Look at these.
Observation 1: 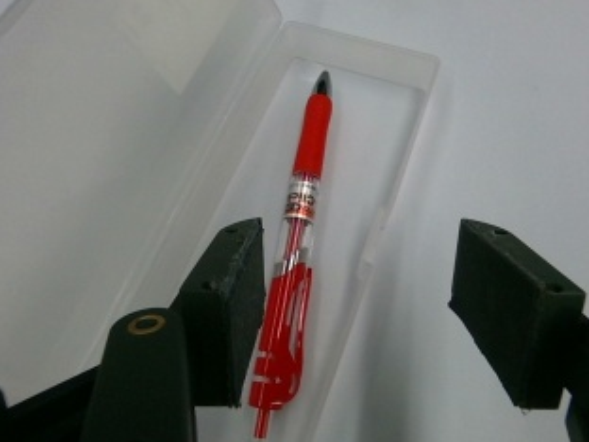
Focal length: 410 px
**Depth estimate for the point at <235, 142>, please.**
7.3 inches

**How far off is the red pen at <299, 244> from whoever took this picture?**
6.0 inches

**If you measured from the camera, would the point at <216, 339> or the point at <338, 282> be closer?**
The point at <216, 339>

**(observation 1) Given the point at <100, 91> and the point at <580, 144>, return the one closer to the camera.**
The point at <100, 91>

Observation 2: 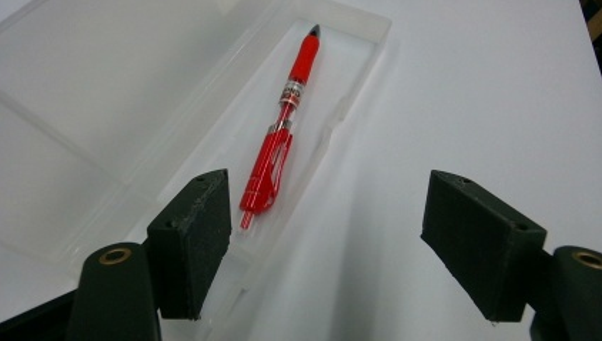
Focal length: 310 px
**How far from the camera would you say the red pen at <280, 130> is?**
6.7 inches

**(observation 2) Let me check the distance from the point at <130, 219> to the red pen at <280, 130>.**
3.6 inches

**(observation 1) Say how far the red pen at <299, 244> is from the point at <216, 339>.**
3.3 inches

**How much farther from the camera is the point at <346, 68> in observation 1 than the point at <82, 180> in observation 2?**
1.7 inches

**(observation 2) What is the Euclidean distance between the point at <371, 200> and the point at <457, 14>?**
6.6 inches

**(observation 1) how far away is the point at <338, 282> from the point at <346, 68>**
4.1 inches

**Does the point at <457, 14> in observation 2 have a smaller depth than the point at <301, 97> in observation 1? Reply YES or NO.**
NO

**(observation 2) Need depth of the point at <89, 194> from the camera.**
6.3 inches

